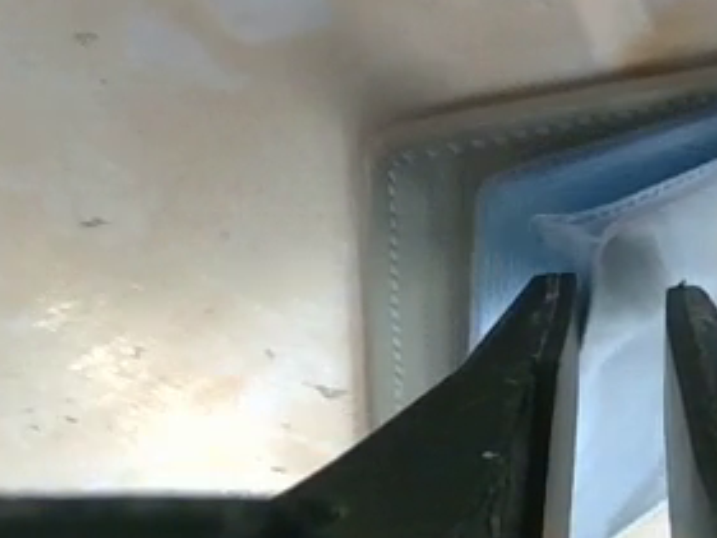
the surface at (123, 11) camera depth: 4.9 inches
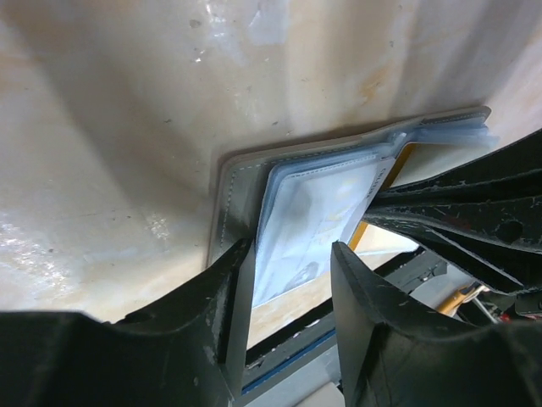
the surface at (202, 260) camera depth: 6.2 inches
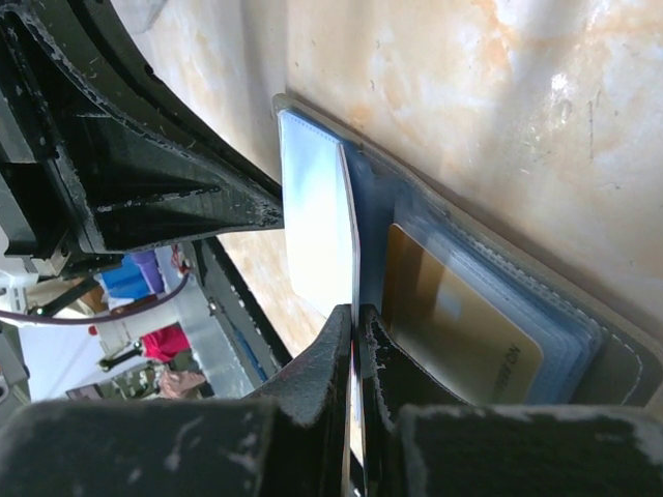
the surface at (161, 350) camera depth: 114.7 inches
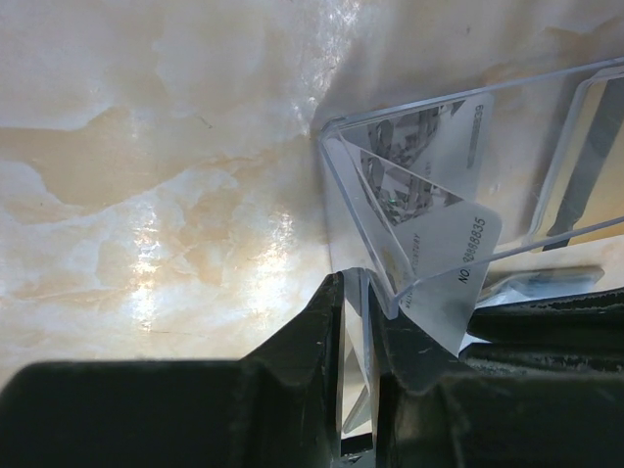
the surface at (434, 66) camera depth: 4.7 inches
